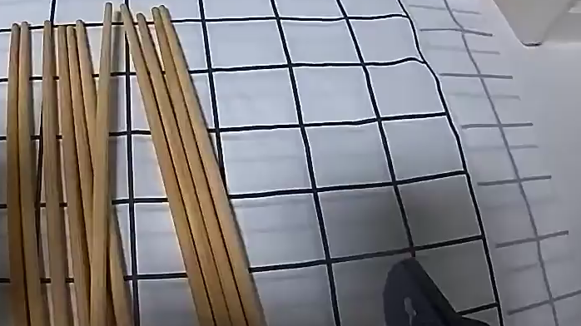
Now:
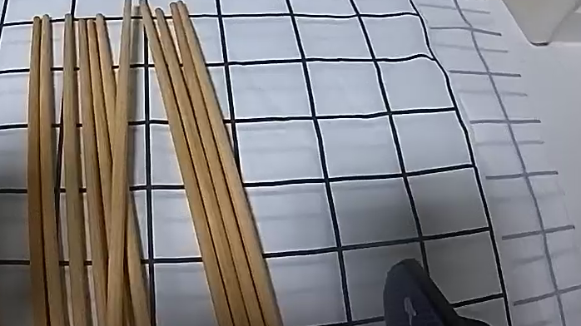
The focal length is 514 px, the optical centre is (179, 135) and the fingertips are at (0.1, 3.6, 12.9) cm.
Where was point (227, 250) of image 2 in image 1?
[212, 264]
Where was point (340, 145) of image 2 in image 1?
[328, 153]
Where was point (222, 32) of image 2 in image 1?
[206, 37]
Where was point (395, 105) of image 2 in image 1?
[385, 110]
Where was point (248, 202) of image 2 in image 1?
[234, 214]
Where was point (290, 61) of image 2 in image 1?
[276, 67]
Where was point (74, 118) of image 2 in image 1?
[54, 129]
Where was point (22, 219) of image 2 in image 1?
[2, 235]
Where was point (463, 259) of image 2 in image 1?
[455, 269]
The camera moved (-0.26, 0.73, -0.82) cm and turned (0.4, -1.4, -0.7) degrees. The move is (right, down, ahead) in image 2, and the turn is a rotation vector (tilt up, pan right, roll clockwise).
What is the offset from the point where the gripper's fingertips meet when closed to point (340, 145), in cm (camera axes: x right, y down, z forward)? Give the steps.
Same point in image 1: (328, 153)
Lens distortion: small
Without the rotation = (328, 153) rotated by (-0.4, 1.4, 0.7) degrees = (342, 159)
Shift in y = 159 − 145 = 14 px
Pixels from centre = 159 − 135 = 24 px
Depth = (focal length × move down − pixels from centre × move ahead) / shift = (514 × 0.73 − 24 × (-0.82)) / 14 = (375.22 − (-19.68)) / 14 = 394.9 / 14 = 28.2 cm
Right of the camera ≈ 9.1 cm
Down from the camera ≈ 0.5 cm
Offset = (right, down, depth) − fingertips = (9.1, 0.5, 28.2) − (0.1, 3.6, 12.9) = (9.0, -3.1, 15.3) cm
Between the fingers? no
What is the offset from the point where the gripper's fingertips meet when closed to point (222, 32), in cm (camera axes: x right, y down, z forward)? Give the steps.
Same point in image 1: (206, 37)
Lens distortion: small
Without the rotation = (206, 37) rotated by (-0.4, 1.4, 0.7) degrees = (220, 41)
Shift in y = 41 − 32 = 9 px, too small to triangulate
Depth ≈ 31.4 cm
Right of the camera = (x − centre x) × depth / focal length = (222 − 179) × 31.4 / 514 = 2.6 cm
Down from the camera = (y − centre y) × depth / focal length = (32 − 135) × 31.4 / 514 = -6.3 cm
Offset = (right, down, depth) − fingertips = (2.6, -6.3, 31.4) − (0.1, 3.6, 12.9) = (2.5, -9.9, 18.5) cm
Between the fingers? no
